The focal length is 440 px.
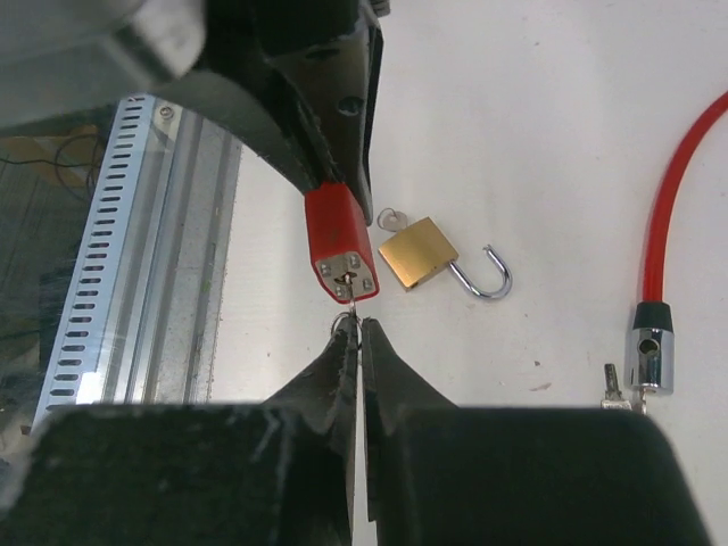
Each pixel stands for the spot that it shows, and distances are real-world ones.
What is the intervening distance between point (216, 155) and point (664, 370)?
1.262 ft

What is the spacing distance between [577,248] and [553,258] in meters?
0.021

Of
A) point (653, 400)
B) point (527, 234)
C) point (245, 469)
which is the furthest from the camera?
point (527, 234)

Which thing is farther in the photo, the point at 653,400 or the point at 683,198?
the point at 683,198

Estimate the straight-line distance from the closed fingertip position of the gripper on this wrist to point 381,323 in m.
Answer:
0.179

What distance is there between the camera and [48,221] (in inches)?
15.03

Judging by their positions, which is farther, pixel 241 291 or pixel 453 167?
pixel 453 167

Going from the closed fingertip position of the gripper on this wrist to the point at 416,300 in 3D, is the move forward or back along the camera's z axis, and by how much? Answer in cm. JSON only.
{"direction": "forward", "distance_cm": 18.2}

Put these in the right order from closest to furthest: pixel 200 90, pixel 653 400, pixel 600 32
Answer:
pixel 200 90 → pixel 653 400 → pixel 600 32

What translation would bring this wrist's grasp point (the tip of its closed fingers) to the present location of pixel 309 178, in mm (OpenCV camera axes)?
(-19, -53, 9)

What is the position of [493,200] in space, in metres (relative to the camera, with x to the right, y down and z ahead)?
(0.103, -0.061, 0.358)

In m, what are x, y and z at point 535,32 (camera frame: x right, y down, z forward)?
(0.163, -0.235, 0.422)

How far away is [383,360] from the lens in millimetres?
104

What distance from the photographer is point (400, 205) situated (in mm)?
362

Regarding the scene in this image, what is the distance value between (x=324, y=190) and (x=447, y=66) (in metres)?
0.317

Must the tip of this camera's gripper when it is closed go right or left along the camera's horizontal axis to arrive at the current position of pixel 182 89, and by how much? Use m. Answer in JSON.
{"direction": "left", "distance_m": 0.042}

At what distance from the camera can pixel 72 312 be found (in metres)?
0.348

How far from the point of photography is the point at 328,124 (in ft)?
0.442

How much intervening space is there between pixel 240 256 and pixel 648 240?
31.5 centimetres

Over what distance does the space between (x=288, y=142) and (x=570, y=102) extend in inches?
13.43

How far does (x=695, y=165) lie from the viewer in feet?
1.178

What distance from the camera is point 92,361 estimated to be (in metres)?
0.332

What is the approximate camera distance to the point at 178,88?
0.103 metres

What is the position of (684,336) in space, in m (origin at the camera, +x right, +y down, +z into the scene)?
(0.226, 0.042, 0.310)

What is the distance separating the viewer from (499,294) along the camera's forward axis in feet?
1.063

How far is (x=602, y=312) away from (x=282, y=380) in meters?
0.236

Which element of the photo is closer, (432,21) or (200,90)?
(200,90)
